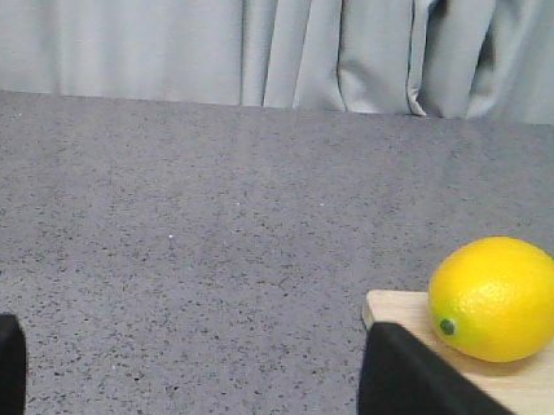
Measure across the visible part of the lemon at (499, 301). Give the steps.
Actual size ~ 7.0 cm
Edge pixels: (499, 237), (499, 361)
Size in the image = 361 - 237 = 124 px
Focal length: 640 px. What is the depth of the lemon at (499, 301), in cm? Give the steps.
Distance from the camera = focal length * actual size / size in the image = 640 * 7.0 / 124 = 36.1 cm
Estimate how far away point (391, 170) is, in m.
0.60
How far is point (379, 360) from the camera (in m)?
0.11
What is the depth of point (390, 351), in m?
0.10
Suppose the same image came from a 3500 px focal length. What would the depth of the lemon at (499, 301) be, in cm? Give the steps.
Distance from the camera = focal length * actual size / size in the image = 3500 * 7.0 / 124 = 197.6 cm
